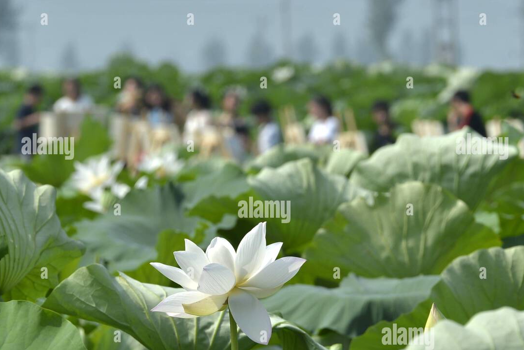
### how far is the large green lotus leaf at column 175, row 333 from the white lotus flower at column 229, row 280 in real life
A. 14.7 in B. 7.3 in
B

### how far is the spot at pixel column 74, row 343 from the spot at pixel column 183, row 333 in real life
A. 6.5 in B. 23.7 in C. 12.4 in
A

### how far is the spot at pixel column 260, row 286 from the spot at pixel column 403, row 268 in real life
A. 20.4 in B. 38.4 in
A

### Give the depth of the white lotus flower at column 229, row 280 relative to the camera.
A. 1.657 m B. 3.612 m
A

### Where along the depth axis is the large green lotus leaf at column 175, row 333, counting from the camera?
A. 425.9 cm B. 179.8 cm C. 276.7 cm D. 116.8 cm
B

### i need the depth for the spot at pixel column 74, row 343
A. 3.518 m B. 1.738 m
B

